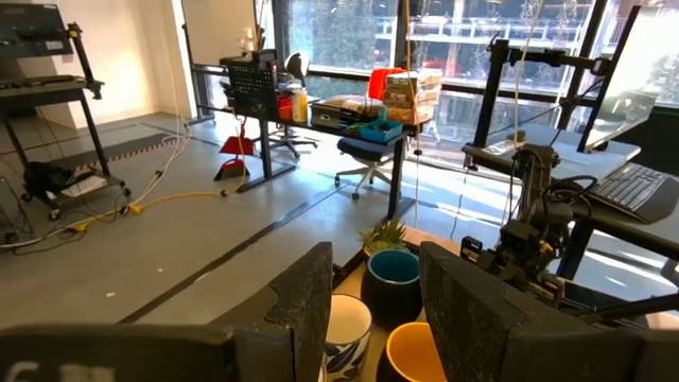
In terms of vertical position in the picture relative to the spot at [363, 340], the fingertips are further up.
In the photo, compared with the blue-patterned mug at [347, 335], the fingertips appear higher.
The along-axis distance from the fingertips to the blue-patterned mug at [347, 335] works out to 23.6 cm.
